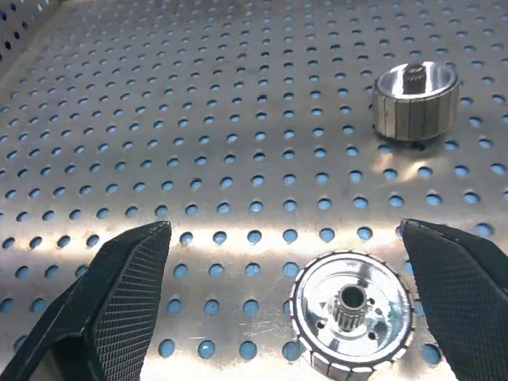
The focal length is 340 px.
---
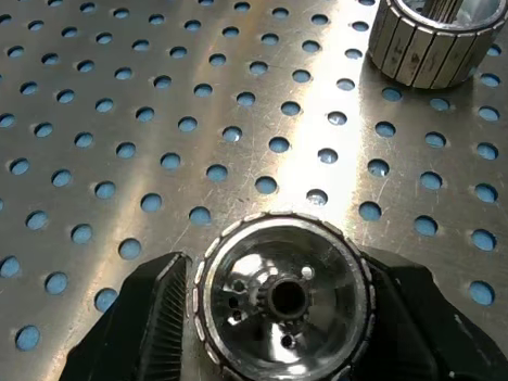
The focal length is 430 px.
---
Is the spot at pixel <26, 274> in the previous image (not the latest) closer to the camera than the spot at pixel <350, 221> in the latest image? no
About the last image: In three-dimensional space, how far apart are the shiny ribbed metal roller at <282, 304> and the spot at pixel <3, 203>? around 94 mm
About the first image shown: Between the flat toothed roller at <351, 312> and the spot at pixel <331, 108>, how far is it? around 126 mm
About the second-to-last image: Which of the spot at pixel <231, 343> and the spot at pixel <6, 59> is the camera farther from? the spot at pixel <6, 59>
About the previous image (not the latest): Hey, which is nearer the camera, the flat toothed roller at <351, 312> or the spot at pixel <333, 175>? the flat toothed roller at <351, 312>
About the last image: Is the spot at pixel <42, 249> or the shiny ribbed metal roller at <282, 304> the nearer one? the shiny ribbed metal roller at <282, 304>
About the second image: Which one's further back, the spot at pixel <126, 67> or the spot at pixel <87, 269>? the spot at pixel <126, 67>
